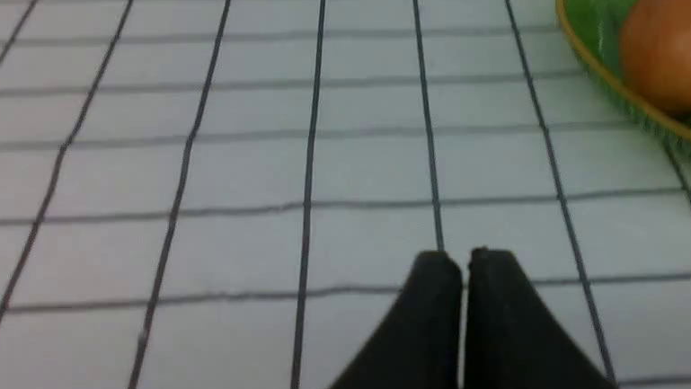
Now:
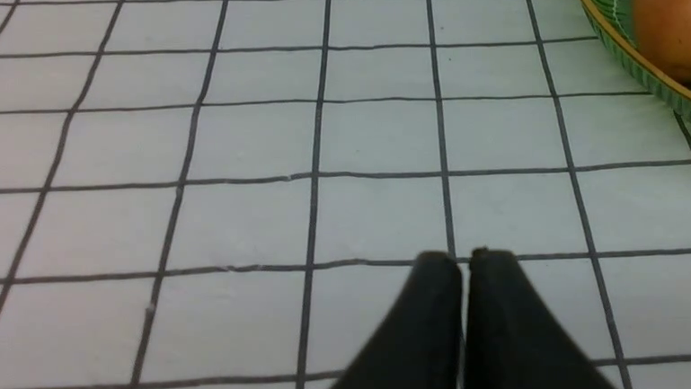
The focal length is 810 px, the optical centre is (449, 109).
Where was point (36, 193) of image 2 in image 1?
[29, 224]
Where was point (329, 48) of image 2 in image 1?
[321, 82]
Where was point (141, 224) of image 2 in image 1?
[133, 253]
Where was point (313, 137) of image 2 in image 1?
[305, 168]
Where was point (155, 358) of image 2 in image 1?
[148, 384]
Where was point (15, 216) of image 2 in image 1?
[8, 246]
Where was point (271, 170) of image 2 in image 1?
[263, 200]
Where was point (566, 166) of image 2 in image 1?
[556, 195]
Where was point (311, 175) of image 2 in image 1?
[303, 205]
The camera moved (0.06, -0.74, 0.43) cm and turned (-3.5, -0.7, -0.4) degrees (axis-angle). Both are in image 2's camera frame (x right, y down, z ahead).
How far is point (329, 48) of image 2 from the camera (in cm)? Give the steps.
In image 1: (321, 82)
Lens distortion: small
With the camera's turn undone = (321, 82) rotated by (3.5, 0.7, 0.4) degrees = (331, 32)
Shift in y = 32 − 48 = -16 px
Pixels from centre = 32 − 109 = -77 px
Depth = (focal length × move down − pixels from centre × move ahead) / shift = (810 × (-0.74) − (-77) × 0.43) / (-16) = (-599.4 − (-33.11)) / (-16) = -566.29 / (-16) = 35.4 cm
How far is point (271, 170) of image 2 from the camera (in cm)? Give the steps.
In image 1: (263, 200)
Lens distortion: small
With the camera's turn undone = (263, 200) rotated by (3.5, 0.7, 0.4) degrees = (274, 149)
Shift in y = 149 − 170 = -21 px
Pixels from centre = 149 − 109 = 40 px
Depth = (focal length × move down − pixels from centre × move ahead) / shift = (810 × (-0.74) − 40 × 0.43) / (-21) = (-599.4 − 17.2) / (-21) = -616.6 / (-21) = 29.4 cm
